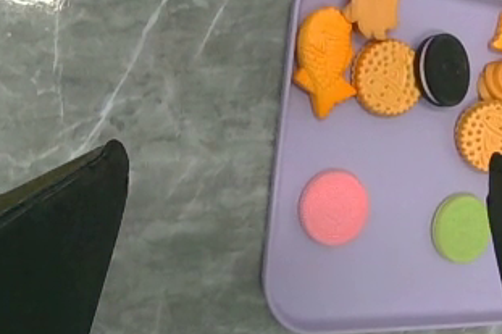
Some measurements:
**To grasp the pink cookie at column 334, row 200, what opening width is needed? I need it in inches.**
It measures about 1.7 in.

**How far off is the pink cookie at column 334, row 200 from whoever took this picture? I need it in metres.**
Roughly 0.375 m from the viewpoint.

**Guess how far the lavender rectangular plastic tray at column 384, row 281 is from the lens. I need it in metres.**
I'd estimate 0.396 m.

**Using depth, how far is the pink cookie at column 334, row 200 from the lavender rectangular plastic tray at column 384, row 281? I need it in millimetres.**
Looks like 67 mm.

